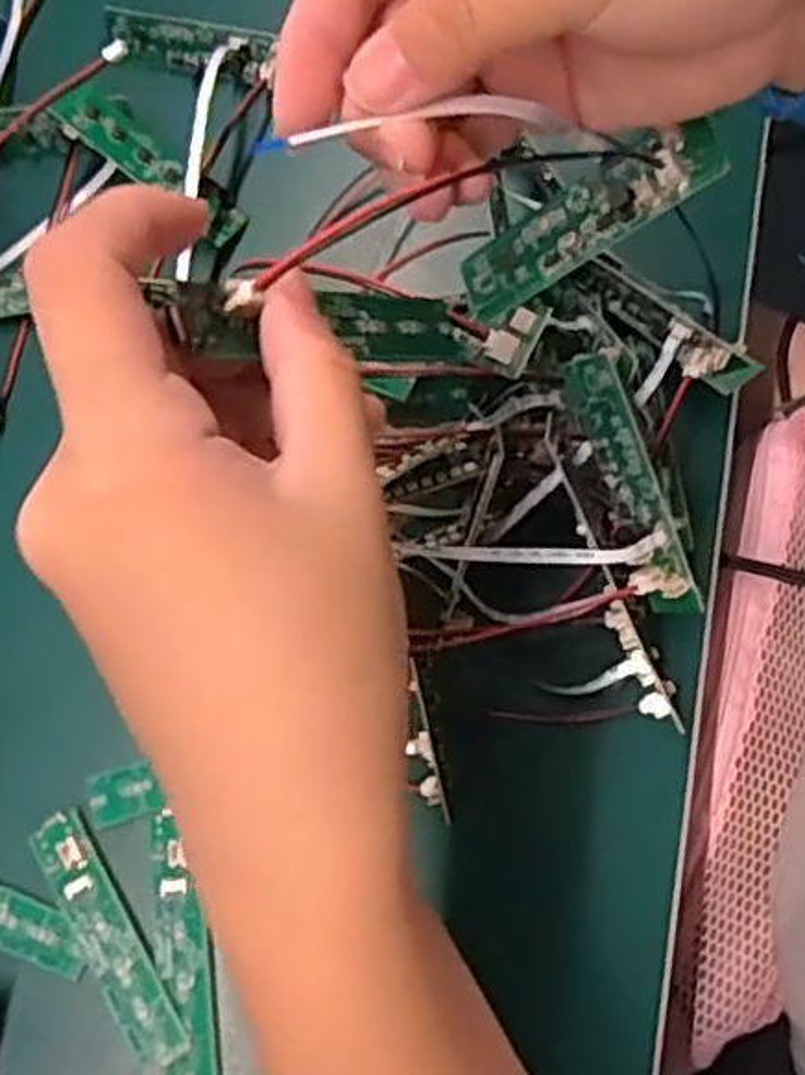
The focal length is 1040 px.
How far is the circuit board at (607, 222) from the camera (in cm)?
28.3
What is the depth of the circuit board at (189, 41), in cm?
42.6
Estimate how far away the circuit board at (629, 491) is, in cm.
31.5
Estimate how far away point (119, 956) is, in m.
0.332
